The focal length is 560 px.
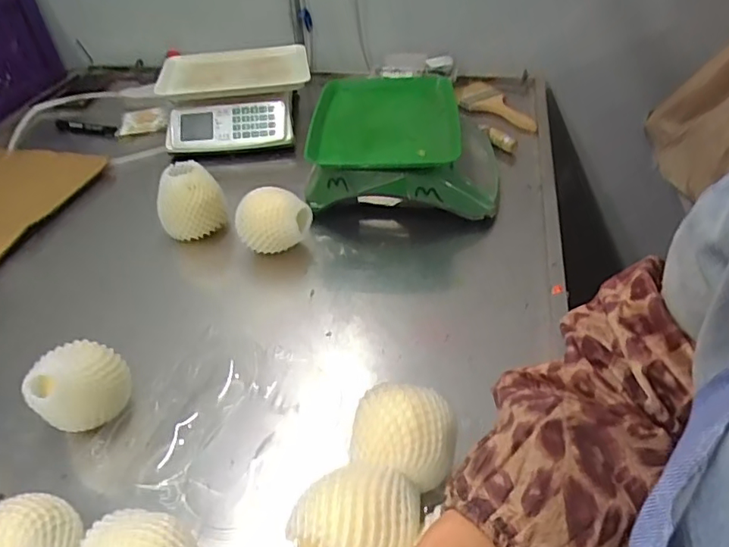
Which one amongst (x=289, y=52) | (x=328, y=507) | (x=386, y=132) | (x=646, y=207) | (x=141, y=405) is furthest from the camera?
(x=646, y=207)

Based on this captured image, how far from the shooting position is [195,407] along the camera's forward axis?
23.07 inches

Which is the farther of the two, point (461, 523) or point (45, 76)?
point (45, 76)

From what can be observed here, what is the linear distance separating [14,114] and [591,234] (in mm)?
1240

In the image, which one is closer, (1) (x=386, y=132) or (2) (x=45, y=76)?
(1) (x=386, y=132)

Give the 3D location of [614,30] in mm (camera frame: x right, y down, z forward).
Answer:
(465, -451, 1041)

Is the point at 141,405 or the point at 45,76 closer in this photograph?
the point at 141,405

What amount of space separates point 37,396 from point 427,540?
40.6 centimetres

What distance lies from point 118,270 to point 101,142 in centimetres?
37.0

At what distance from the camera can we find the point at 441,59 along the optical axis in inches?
44.66

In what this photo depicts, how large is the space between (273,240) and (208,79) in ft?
1.456

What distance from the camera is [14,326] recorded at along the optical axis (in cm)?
71.3

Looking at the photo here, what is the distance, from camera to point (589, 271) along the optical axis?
1.276m

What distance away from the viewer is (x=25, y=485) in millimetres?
554

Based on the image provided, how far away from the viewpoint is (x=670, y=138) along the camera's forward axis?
105.6 centimetres

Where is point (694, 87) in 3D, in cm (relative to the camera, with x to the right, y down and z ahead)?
(59.9, -33.8, 101.8)

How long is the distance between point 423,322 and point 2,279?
22.60 inches

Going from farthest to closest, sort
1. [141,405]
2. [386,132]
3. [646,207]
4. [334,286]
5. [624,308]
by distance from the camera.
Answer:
[646,207]
[386,132]
[334,286]
[141,405]
[624,308]

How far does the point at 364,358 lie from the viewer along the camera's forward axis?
2.118 feet

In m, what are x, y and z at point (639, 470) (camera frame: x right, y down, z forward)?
(0.150, 0.108, 0.307)

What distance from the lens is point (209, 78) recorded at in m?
1.032

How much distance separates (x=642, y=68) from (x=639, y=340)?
38.55 inches

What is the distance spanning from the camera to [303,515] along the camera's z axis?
16.39 inches
